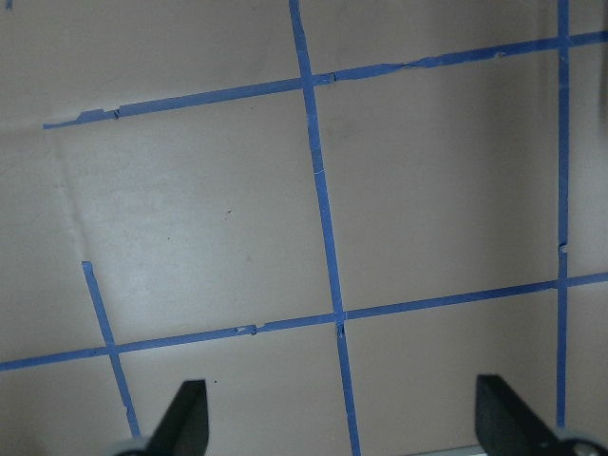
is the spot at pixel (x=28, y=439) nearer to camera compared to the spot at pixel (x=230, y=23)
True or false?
false
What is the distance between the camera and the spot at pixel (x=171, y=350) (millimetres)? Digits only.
470
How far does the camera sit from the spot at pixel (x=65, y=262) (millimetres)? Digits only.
441
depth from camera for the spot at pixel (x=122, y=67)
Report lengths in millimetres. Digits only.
395
